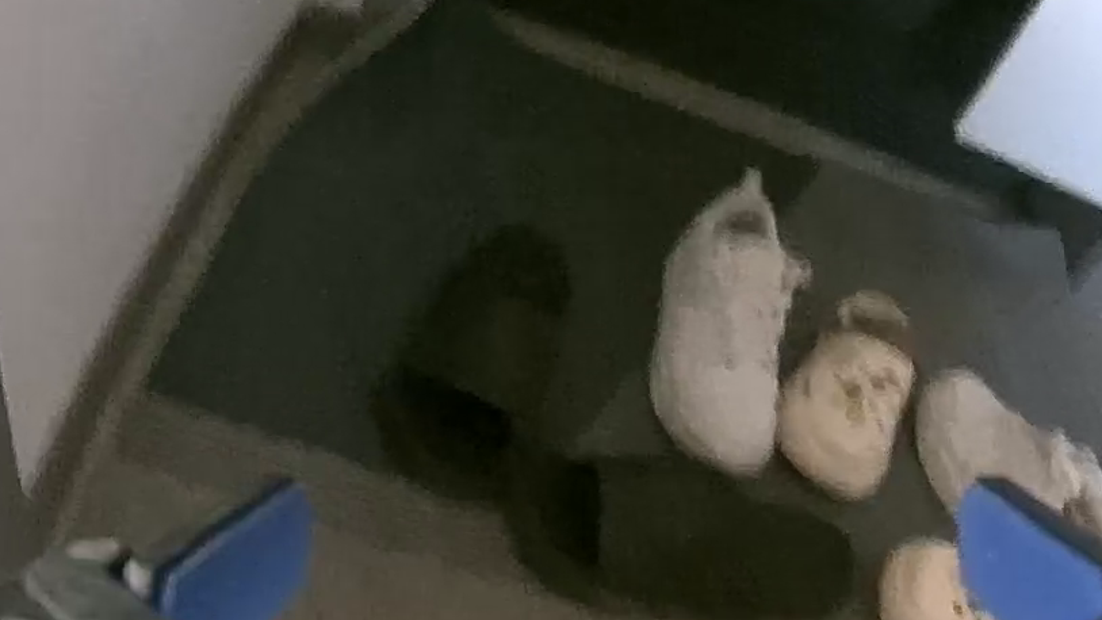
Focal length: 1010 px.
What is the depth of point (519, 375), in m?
0.746
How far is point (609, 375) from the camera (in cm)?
85.1
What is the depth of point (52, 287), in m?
0.488
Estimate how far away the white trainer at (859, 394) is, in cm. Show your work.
Actual size ≈ 10.6 cm
Opposite edges: (791, 375), (904, 408)
Size in pixels = √((904 - 791)² + (408 - 375)²) = 118 px
Depth = focal length · actual size / size in pixels = 1010 · 10.6 / 118 = 90.7 cm
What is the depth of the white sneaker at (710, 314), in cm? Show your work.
Actual size ≈ 10.9 cm
Opposite edges: (661, 305), (782, 329)
Size in pixels = √((782 - 661)² + (329 - 305)²) = 123 px
Depth = focal length · actual size / size in pixels = 1010 · 10.9 / 123 = 89.5 cm
